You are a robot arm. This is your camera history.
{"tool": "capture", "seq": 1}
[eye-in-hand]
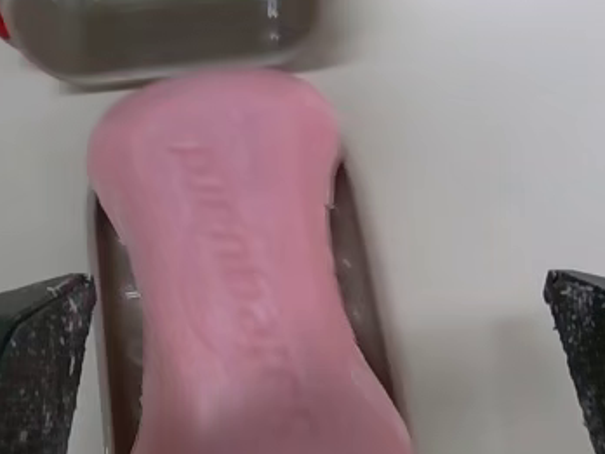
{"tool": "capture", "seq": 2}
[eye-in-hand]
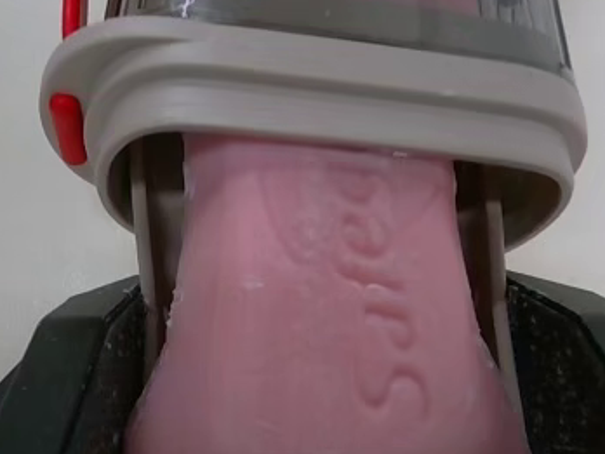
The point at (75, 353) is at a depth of 7.3 cm.
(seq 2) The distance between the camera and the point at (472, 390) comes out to 7.5 cm.
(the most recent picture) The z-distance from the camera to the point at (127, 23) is 7.7 cm.
